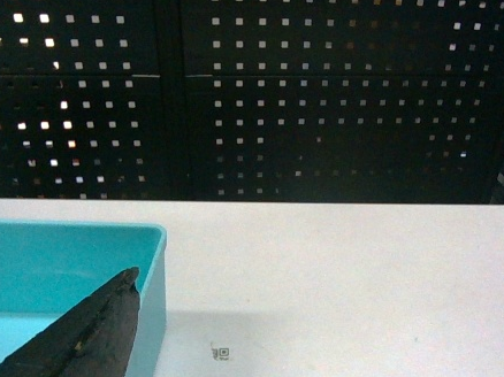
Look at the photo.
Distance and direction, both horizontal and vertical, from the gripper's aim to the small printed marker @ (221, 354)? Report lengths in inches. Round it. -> left: 3, down: 10
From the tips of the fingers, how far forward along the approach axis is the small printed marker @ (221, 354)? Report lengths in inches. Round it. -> 7
